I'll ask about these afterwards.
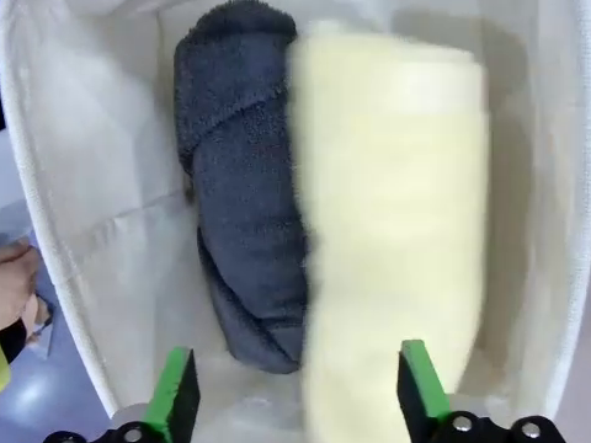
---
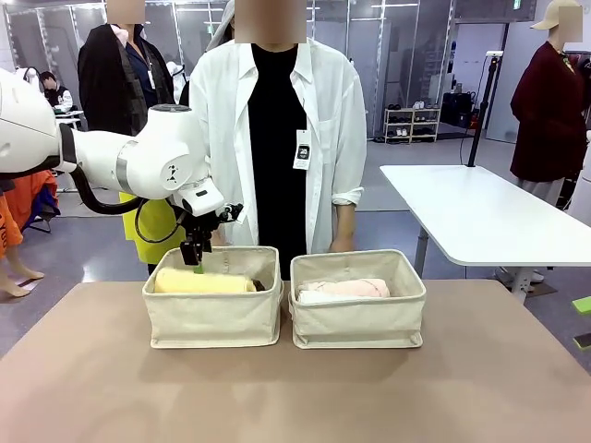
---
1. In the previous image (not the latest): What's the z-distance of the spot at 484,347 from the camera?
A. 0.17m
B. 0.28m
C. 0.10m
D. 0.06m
B
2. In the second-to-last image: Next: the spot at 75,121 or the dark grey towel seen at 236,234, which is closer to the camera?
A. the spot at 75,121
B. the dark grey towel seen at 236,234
A
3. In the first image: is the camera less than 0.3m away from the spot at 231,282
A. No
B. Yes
B
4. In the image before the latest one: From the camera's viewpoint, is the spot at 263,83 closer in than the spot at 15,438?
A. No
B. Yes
B
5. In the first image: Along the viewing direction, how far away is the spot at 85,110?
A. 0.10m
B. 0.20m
B
